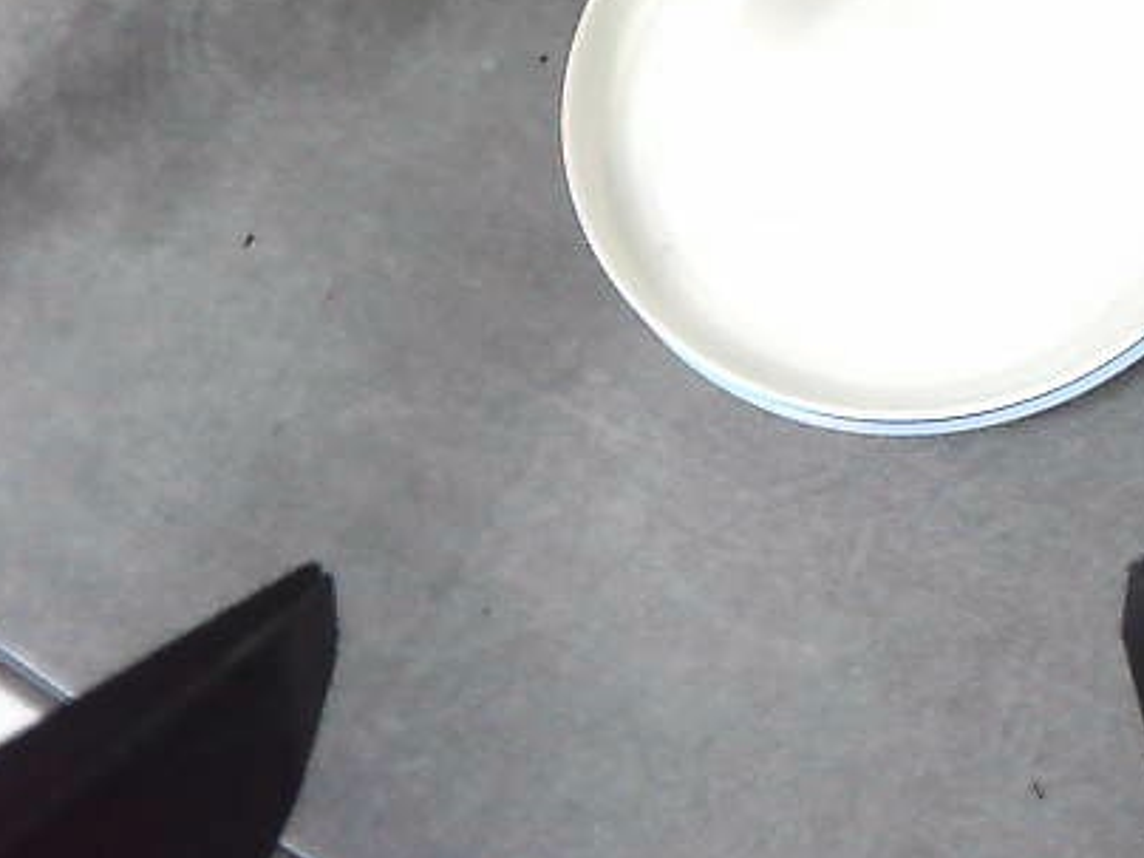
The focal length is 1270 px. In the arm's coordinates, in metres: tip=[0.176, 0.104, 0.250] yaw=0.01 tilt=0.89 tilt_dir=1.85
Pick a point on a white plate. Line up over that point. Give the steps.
White plate: pixel (918, 157)
Spot straight below the gripper: (1004, 824)
Offset right in the picture ~ -0.007 m
Offset up in the picture ~ 0.189 m
Picture right, in the arm's axes = (cos(yaw), sin(yaw)) = (cos(0.01), sin(0.01)) = (1.000, 0.010)
Picture up, in the arm's axes = (-sin(yaw), cos(yaw)) = (-0.010, 1.000)
Move = offset right * picture right + offset up * picture up = -0.007 * (1.000, 0.010) + 0.189 * (-0.010, 1.000) = (-0.009, 0.189) m
Goal = tip + move = (0.176, 0.104) + (-0.009, 0.189) = (0.167, 0.293) m
Distance to move = sqrt((-0.009)**2 + 0.189**2) = 0.189 m
Lined up already (within 0.02 m)? 0.189 >= 0.02, so no
